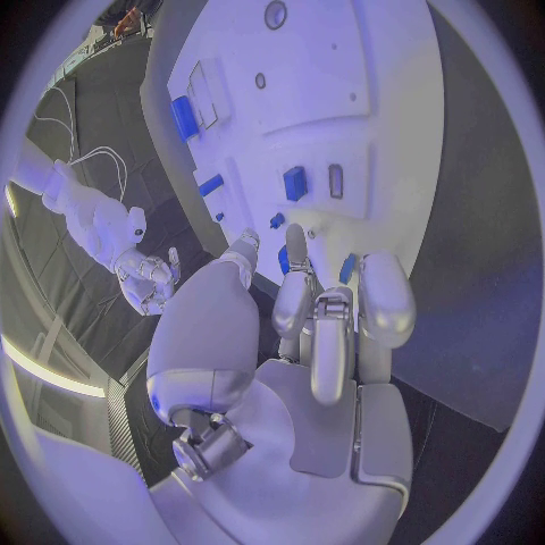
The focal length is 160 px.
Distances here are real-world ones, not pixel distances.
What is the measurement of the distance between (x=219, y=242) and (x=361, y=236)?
0.436 m

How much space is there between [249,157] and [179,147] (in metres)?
0.280

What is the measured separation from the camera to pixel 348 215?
122 mm

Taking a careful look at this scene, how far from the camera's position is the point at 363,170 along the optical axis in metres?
0.092

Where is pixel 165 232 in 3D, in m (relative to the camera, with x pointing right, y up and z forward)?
(-0.813, 0.245, 0.952)

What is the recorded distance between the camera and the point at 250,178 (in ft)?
0.630

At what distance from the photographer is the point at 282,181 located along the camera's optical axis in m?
0.152

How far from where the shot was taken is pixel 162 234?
94.2 centimetres

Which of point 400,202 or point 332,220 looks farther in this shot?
point 332,220

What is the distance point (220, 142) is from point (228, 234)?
0.630 ft

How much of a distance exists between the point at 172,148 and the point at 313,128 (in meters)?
0.444

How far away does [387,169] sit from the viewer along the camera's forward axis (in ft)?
0.276

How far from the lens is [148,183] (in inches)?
29.11

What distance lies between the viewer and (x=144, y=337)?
36.53 inches

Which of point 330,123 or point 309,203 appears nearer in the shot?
point 330,123

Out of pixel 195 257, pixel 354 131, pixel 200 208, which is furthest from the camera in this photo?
pixel 195 257

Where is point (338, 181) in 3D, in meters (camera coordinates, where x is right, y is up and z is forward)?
(0.051, 0.060, 0.110)

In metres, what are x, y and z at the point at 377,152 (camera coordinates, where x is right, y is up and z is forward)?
(0.071, 0.068, 0.083)

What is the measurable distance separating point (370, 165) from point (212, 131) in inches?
8.59

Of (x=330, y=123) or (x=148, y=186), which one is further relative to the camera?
(x=148, y=186)

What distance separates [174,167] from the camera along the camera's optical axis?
40.2 cm

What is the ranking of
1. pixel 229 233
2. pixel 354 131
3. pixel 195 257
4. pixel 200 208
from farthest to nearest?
pixel 195 257 → pixel 200 208 → pixel 229 233 → pixel 354 131

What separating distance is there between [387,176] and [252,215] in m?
0.196
